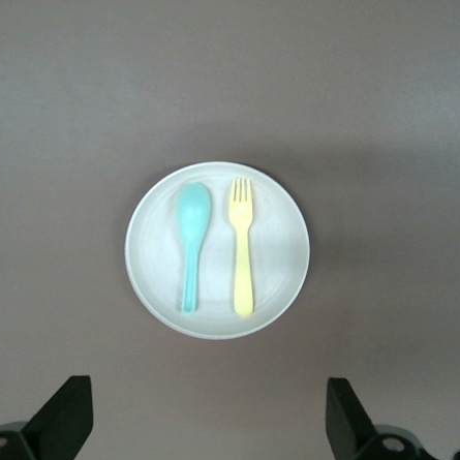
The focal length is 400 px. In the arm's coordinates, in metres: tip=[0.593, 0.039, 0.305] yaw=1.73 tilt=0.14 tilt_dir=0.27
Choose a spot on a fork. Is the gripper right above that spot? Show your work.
Fork: pixel (240, 245)
Spot straight below the gripper: (221, 247)
Error right in the image ≈ 0.021 m
Error up in the image ≈ 0.004 m
Image right, in the arm's axes = (cos(yaw), sin(yaw)) = (cos(1.73), sin(1.73)) = (-0.159, 0.987)
Image up, in the arm's axes = (-sin(yaw), cos(yaw)) = (-0.987, -0.159)
Move = error right × image right + error up × image up = 0.021 × (-0.159, 0.987) + 0.004 × (-0.987, -0.159) = (-0.007, 0.020) m
Goal = tip + move = (0.593, 0.039) + (-0.007, 0.020) = (0.586, 0.059) m
Length of the move = √((-0.007)² + 0.020²) = 0.021 m
Lined up (within 0.02 m)? 0.021 ≥ 0.02, so no
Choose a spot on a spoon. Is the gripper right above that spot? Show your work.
Spoon: pixel (191, 239)
Spot straight below the gripper: (221, 247)
Error right in the image ≈ -0.031 m
Error up in the image ≈ 0.014 m
Image right, in the arm's axes = (cos(yaw), sin(yaw)) = (cos(1.73), sin(1.73)) = (-0.159, 0.987)
Image up, in the arm's axes = (-sin(yaw), cos(yaw)) = (-0.987, -0.159)
Move = error right × image right + error up × image up = -0.031 × (-0.159, 0.987) + 0.014 × (-0.987, -0.159) = (-0.009, -0.033) m
Goal = tip + move = (0.593, 0.039) + (-0.009, -0.033) = (0.584, 0.006) m
Length of the move = √((-0.009)² + (-0.033)²) = 0.034 m
Lined up (within 0.02 m)? 0.034 ≥ 0.02, so no
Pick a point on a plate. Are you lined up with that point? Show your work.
Plate: pixel (275, 243)
Spot straight below the gripper: (221, 247)
Error right in the image ≈ 0.061 m
Error up in the image ≈ 0.003 m
Image right, in the arm's axes = (cos(yaw), sin(yaw)) = (cos(1.73), sin(1.73)) = (-0.159, 0.987)
Image up, in the arm's axes = (-sin(yaw), cos(yaw)) = (-0.987, -0.159)
Move = error right × image right + error up × image up = 0.061 × (-0.159, 0.987) + 0.003 × (-0.987, -0.159) = (-0.013, 0.060) m
Goal = tip + move = (0.593, 0.039) + (-0.013, 0.060) = (0.580, 0.099) m
Length of the move = √((-0.013)² + 0.060²) = 0.061 m
Lined up (within 0.02 m)? 0.061 ≥ 0.02, so no
